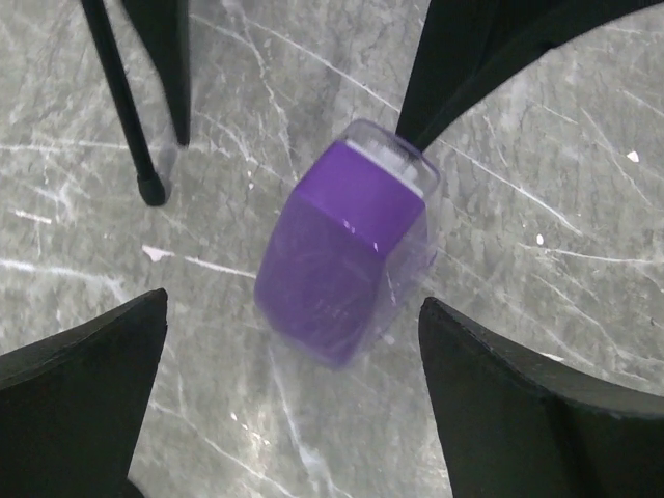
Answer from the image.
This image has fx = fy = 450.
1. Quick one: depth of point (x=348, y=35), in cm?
around 38.9 centimeters
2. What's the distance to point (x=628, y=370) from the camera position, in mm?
around 328 millimeters
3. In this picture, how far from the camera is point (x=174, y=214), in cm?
around 34.8 centimeters
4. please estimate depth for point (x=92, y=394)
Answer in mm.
around 95 millimeters
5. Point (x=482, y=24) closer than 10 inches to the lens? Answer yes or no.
yes
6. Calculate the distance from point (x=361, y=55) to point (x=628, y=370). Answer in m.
around 0.320 meters
